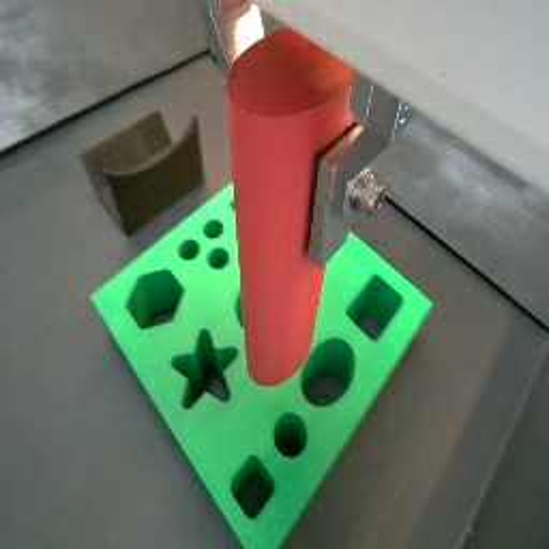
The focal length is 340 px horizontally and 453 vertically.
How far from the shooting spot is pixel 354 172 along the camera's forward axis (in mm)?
118

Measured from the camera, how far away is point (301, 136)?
0.122m

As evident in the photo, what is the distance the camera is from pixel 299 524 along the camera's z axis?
0.890ft

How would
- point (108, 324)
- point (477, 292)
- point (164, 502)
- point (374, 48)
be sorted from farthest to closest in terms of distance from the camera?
point (477, 292), point (108, 324), point (164, 502), point (374, 48)

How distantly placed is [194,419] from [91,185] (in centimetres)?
32.4

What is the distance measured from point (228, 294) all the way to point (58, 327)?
190 mm

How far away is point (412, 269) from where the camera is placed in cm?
40.0

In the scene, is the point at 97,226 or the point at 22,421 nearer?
the point at 22,421

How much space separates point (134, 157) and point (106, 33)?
0.665 ft

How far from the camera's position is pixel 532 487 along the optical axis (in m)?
0.250

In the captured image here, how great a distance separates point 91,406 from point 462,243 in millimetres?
430

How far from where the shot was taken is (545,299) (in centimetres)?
36.4

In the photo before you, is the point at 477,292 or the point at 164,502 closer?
the point at 164,502

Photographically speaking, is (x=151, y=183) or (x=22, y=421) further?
(x=151, y=183)

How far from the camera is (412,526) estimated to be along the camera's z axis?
272 millimetres

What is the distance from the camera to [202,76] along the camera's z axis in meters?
0.602

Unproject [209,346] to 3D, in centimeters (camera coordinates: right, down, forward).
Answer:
(-5.5, 4.9, 31.4)

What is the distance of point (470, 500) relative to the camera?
28.2 centimetres

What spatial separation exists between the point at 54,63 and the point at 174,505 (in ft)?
1.687

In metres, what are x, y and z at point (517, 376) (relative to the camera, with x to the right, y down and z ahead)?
(0.253, 0.076, 0.337)

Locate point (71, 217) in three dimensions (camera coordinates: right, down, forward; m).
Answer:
(-0.253, -0.057, 0.429)

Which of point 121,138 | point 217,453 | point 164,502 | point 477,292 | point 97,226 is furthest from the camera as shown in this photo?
point 121,138
